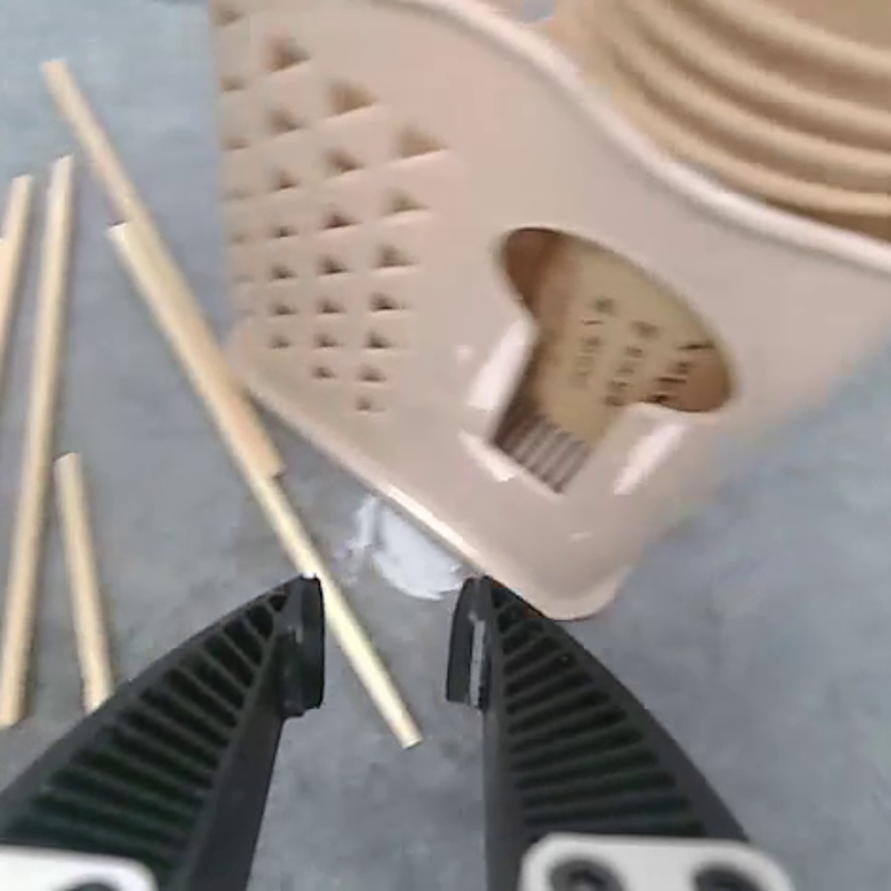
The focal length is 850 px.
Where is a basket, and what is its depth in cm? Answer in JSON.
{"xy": [391, 266], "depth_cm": 18.4}
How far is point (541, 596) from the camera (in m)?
0.249
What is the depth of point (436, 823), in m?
0.221
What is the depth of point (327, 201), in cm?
18.2
